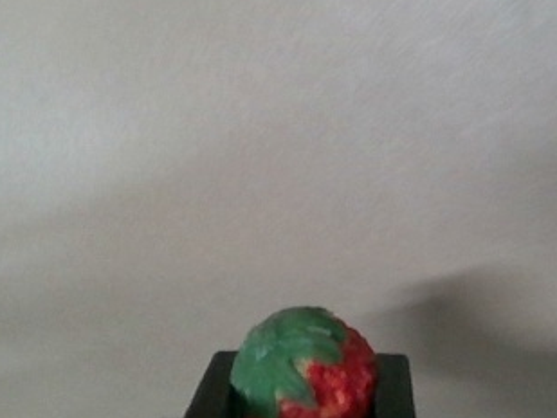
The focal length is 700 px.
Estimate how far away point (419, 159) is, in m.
0.188
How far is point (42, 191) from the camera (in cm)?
24.8
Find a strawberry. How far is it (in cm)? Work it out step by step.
Pixel: (305, 364)
Edge pixels: (239, 405), (375, 375)
Size in pixels = √((375 − 239)² + (405 − 375)²) = 139 px
Actual size ≈ 2.7 cm
Depth = focal length × actual size ÷ size in pixels = 700 × 2.7 ÷ 139 = 13.6 cm
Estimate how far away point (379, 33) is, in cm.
18.8
